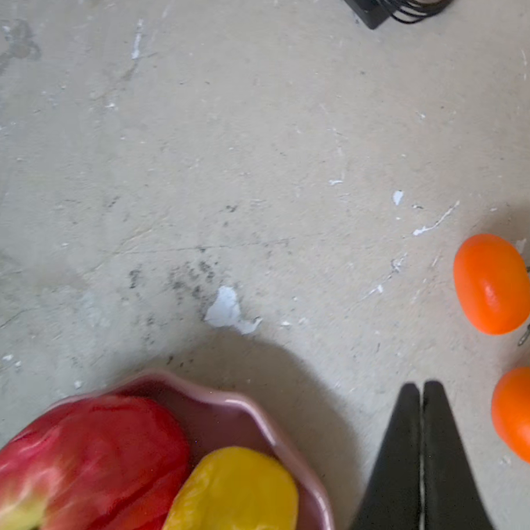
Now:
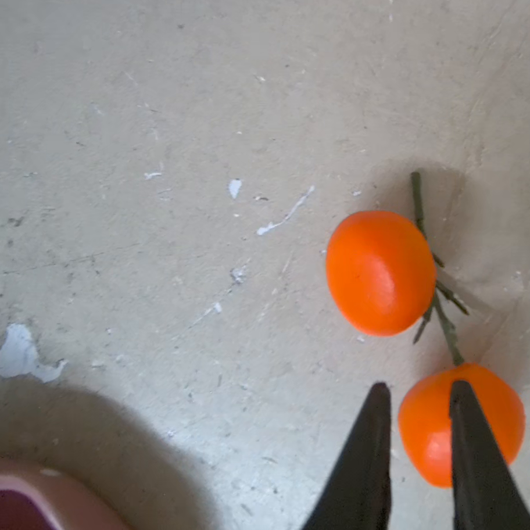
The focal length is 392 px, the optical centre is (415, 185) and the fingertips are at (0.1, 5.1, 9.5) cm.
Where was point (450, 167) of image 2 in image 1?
out of view
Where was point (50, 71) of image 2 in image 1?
[264, 99]
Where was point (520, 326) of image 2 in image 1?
out of view
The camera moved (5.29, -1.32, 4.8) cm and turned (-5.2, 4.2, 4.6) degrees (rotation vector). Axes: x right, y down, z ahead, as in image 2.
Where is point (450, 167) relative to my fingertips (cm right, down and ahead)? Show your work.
In image 1: out of view, so can't triangulate
Depth by eye ≈ 17.1 cm
Right of the camera = (x - centre x) · depth / focal length = (450 - 415) · 17.1 / 392 = 1.5 cm
Down from the camera = (y - centre y) · depth / focal length = (167 - 185) · 17.1 / 392 = -0.8 cm
From the fingertips = (right, down, depth) - fingertips = (1.5, -0.8, 17.1) - (0.1, 5.1, 9.5) = (1.4, -5.9, 7.6) cm
Between the fingers? no
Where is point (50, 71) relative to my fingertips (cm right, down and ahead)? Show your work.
In image 1: (264, 99)
Lens distortion: small
Without the rotation = (264, 99) rotated by (5.2, -4.2, -4.6) degrees = (218, 72)
Disparity in x = 218 - 50 = 168 px
Pixels from centre = 218 - 415 = -197 px
Depth = (focal length · move right - pixels from centre · move ahead) / disparity = (392 · 5.29 - (-197) · 4.8) / 168 = (2073.68 - (-945.6)) / 168 = 3019.28 / 168 = 18.0 cm
Right of the camera ≈ -16.8 cm
Down from the camera ≈ -4.9 cm
From the fingertips = (right, down, depth) - fingertips = (-16.8, -4.9, 18.0) - (0.1, 5.1, 9.5) = (-16.9, -10.0, 8.5) cm
Between the fingers? no
